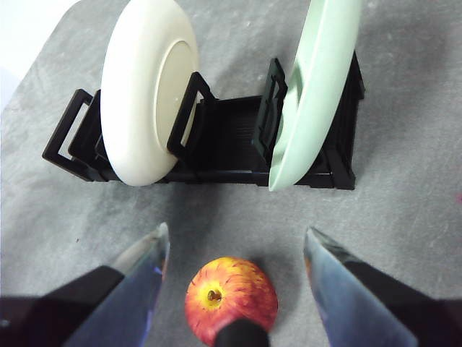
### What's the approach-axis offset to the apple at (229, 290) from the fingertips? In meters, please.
About 0.084 meters.

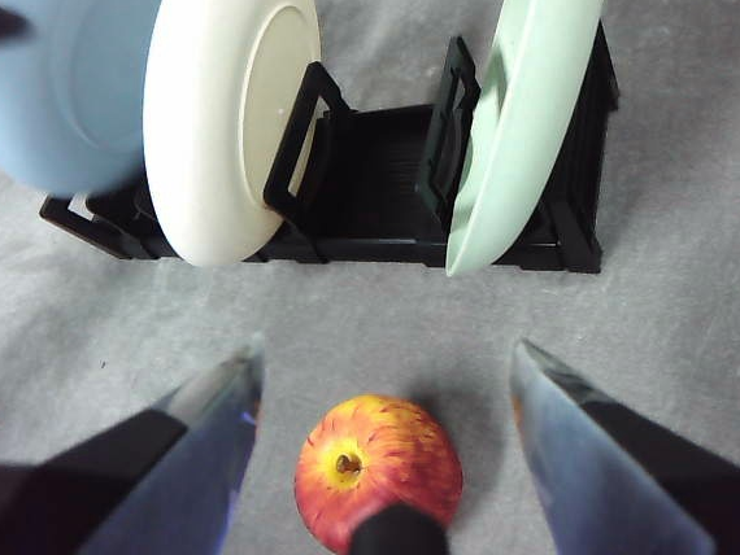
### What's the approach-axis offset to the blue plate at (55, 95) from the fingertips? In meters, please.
About 0.219 meters.

